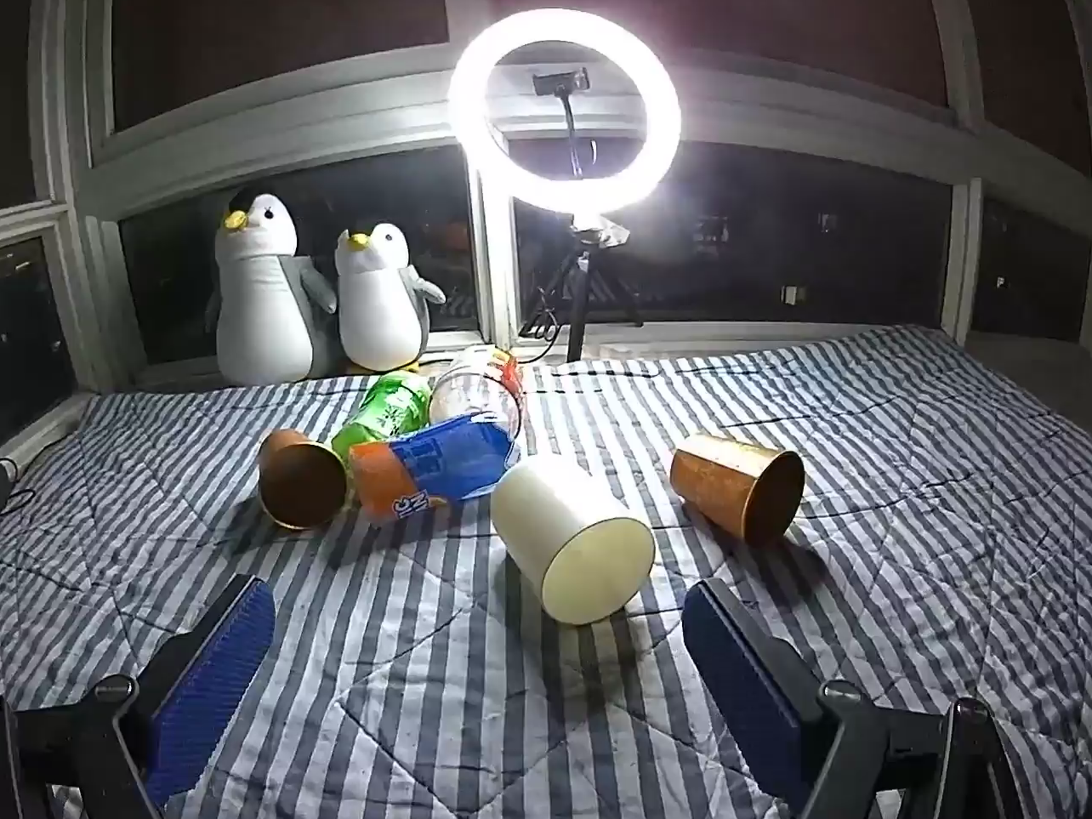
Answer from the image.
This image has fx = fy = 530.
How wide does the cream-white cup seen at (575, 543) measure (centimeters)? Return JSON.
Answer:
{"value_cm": 6.9}
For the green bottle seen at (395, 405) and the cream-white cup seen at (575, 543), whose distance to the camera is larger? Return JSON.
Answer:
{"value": "green bottle"}
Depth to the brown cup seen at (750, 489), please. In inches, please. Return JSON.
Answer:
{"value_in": 11.8}
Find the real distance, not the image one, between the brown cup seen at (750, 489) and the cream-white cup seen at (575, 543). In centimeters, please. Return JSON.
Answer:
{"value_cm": 12.9}
